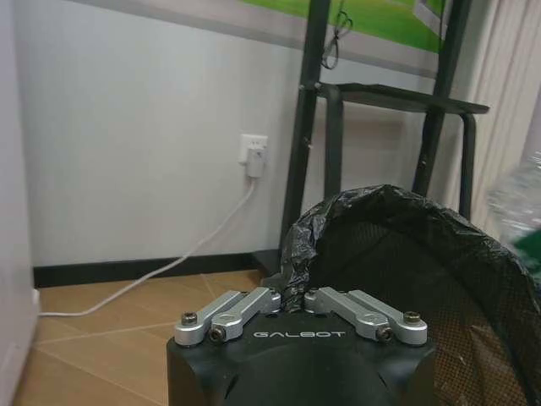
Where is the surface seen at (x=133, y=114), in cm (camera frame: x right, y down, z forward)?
(-35.4, -23.6, 84.3)

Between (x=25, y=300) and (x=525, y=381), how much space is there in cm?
70.8

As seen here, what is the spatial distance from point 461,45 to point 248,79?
2.305 feet

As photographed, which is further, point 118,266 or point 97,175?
point 118,266

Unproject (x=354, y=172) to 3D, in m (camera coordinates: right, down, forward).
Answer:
(0.290, -0.121, 1.178)

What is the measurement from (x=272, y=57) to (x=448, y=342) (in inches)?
34.86

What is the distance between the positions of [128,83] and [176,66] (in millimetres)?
128

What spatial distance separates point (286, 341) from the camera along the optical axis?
13.2 cm

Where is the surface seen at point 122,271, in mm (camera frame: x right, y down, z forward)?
(-422, 183, 933)

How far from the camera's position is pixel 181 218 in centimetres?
97.0

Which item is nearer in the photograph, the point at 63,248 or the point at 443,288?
the point at 443,288

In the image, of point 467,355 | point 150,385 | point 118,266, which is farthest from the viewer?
point 118,266

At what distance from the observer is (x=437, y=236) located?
25.9 cm

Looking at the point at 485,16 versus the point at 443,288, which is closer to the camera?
the point at 443,288

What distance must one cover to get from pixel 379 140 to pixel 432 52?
14.36 inches

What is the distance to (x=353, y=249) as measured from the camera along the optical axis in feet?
0.852

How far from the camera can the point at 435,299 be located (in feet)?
0.856

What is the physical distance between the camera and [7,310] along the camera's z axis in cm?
46.2

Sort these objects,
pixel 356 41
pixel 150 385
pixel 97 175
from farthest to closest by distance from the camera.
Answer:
pixel 356 41 → pixel 97 175 → pixel 150 385

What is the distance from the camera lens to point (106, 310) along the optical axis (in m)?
0.797

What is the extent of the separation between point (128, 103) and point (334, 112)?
51.0 centimetres

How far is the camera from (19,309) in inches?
21.11

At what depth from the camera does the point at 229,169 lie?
98.8 cm
